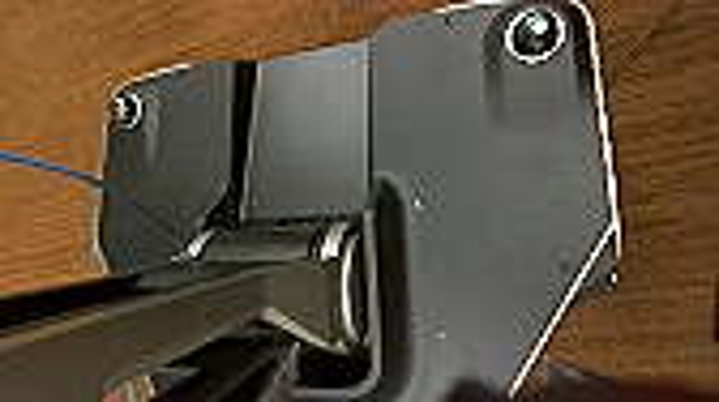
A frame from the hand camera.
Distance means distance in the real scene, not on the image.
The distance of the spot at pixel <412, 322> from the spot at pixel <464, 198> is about 5.4 inches.
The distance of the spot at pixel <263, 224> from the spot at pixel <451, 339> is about 10.8 inches.
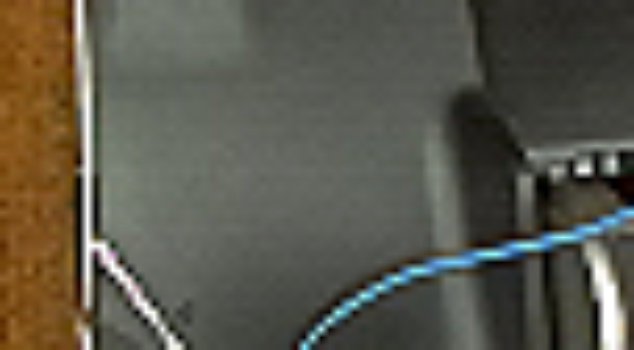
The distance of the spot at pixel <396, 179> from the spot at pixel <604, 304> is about 5.1 inches.
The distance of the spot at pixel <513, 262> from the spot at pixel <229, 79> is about 7.3 inches.
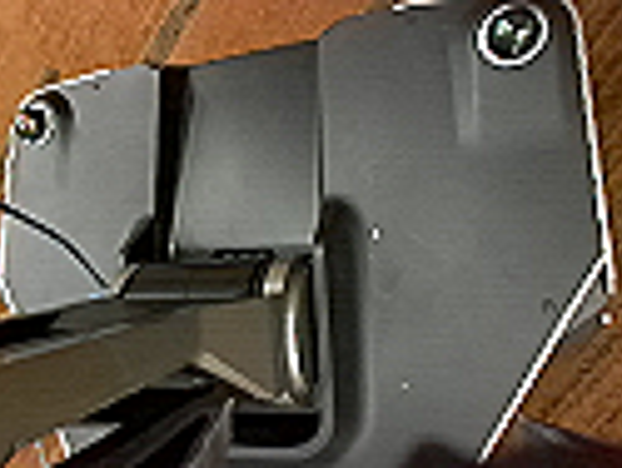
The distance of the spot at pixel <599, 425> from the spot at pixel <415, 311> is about 15.9 inches.
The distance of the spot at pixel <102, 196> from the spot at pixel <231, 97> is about 7.5 inches.
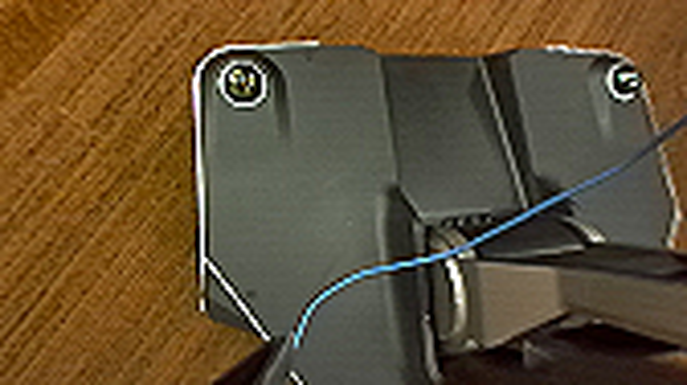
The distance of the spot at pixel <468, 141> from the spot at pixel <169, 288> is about 22.3 inches.
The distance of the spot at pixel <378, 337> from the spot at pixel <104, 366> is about 21.2 inches.
